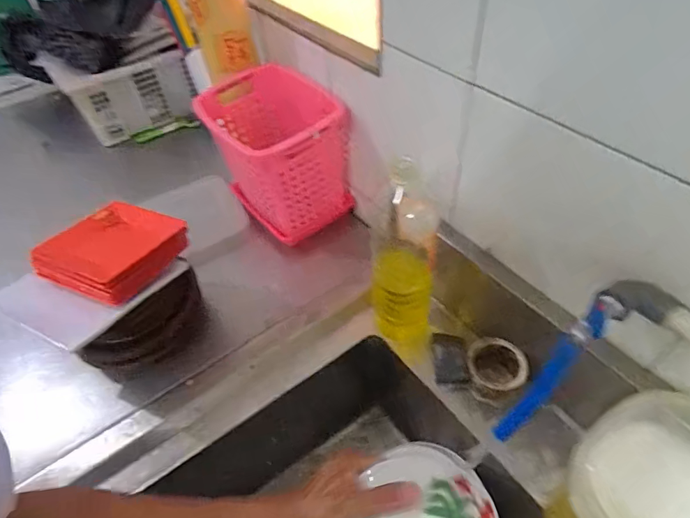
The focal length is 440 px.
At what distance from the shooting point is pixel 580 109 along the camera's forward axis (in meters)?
0.512

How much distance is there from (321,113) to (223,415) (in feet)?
1.645

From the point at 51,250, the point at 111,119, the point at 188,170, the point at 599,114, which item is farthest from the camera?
the point at 188,170

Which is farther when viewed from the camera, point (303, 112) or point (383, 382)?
point (303, 112)

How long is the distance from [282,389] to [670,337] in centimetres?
48.9

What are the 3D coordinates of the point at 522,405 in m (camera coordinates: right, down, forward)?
(0.193, 0.159, 0.481)

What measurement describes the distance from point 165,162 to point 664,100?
3.617ft

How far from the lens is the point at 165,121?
3.558 feet

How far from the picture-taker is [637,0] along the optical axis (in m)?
0.414

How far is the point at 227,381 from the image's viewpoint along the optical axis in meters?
0.657

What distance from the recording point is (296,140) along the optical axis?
0.656 m

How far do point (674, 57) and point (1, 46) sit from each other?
1.566 metres

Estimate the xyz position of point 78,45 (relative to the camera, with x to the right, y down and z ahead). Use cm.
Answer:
(-60.6, -48.5, 100.6)

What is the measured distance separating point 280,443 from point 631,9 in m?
0.650

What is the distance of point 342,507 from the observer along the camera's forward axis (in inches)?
15.32

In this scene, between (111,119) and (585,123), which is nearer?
(585,123)

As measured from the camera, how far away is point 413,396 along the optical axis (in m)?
0.638

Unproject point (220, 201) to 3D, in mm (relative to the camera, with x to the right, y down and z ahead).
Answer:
(-261, -121, 929)

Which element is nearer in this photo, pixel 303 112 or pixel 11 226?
pixel 303 112

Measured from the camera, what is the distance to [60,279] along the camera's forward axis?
0.587 m

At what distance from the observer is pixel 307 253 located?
0.869 m

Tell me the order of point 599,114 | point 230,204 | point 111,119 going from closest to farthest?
point 599,114 < point 230,204 < point 111,119

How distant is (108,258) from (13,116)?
38.08 inches
